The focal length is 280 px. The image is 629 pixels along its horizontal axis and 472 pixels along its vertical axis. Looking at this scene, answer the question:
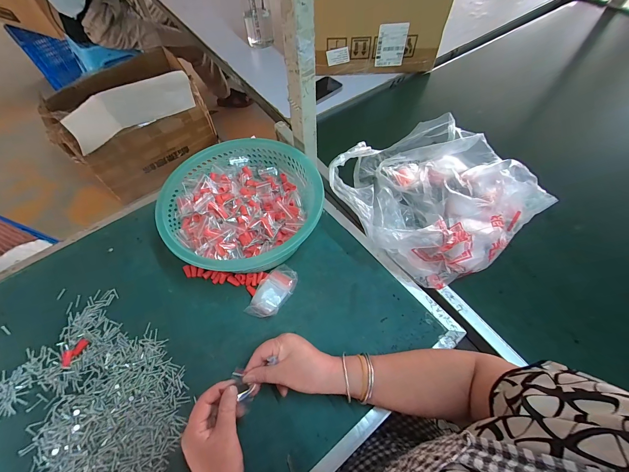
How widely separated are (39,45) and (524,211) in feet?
9.44

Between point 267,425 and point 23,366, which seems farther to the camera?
point 23,366

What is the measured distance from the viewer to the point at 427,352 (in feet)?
1.29

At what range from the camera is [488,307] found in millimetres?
487

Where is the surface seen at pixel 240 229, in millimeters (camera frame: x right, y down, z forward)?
(-123, -10, 470)

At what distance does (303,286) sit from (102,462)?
1.140 ft

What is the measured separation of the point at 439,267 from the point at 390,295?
0.09 meters

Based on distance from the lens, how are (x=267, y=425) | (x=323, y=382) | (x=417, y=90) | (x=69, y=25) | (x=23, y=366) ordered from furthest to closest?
(x=69, y=25), (x=417, y=90), (x=23, y=366), (x=267, y=425), (x=323, y=382)

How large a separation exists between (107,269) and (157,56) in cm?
142.4

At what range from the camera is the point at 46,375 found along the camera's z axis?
428 mm

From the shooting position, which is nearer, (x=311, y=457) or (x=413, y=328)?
(x=311, y=457)

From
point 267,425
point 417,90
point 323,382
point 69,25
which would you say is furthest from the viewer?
point 69,25

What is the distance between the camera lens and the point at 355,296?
484 millimetres

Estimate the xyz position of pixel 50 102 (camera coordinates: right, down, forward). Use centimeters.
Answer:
(-121.1, -61.5, 128.8)

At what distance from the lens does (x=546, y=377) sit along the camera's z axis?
0.936 feet

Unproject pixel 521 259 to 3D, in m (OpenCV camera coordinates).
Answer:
(0.370, 0.042, 0.502)

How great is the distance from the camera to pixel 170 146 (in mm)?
1439

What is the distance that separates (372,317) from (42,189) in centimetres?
201.6

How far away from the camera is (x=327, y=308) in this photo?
476mm

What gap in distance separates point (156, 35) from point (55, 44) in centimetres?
111.0

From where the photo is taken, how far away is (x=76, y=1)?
1.24 metres

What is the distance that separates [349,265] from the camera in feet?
1.67

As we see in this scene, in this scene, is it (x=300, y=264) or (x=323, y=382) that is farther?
(x=300, y=264)
